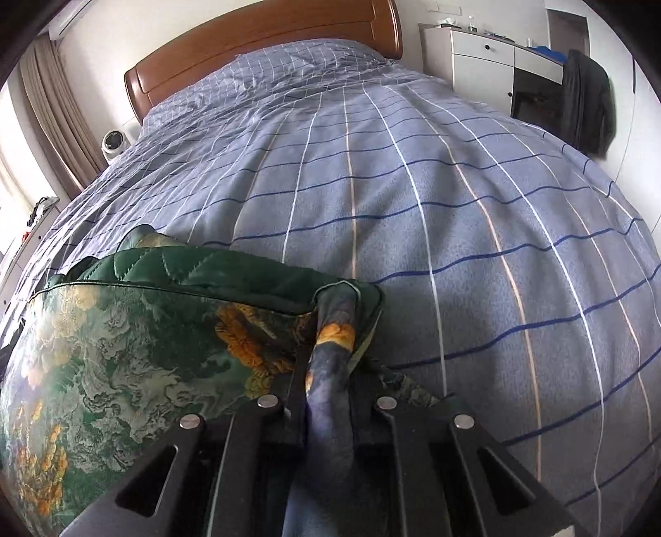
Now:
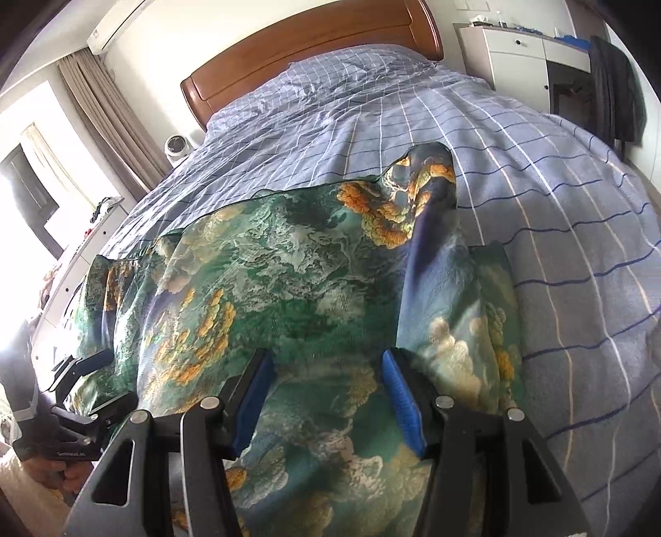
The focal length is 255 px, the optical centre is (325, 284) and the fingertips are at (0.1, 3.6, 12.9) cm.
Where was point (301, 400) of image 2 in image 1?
out of view
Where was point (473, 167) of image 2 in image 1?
[435, 194]
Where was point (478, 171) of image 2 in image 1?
[441, 202]
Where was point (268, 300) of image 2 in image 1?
[95, 462]
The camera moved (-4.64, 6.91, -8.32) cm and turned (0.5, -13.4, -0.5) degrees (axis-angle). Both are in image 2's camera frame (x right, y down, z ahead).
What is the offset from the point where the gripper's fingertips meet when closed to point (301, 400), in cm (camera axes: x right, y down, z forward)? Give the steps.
In image 1: out of view, so can't triangulate
Estimated depth ≈ 11.0 cm
Right of the camera ≈ -1.1 cm
Down from the camera ≈ 5.4 cm
From the fingertips = (right, down, depth) - fingertips = (-1.1, 5.4, 11.0) - (0.1, 3.6, 12.9) = (-1.2, 1.8, -1.9) cm
Between the fingers? maybe
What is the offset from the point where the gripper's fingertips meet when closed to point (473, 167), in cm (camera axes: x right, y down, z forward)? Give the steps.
In image 1: (435, 194)
Lens distortion: too large to triangulate
Estimated depth ≈ 22.8 cm
Right of the camera ≈ 16.6 cm
Down from the camera ≈ -13.2 cm
From the fingertips = (right, down, depth) - fingertips = (16.6, -13.2, 22.8) - (0.1, 3.6, 12.9) = (16.5, -16.8, 9.9) cm
Between the fingers? no
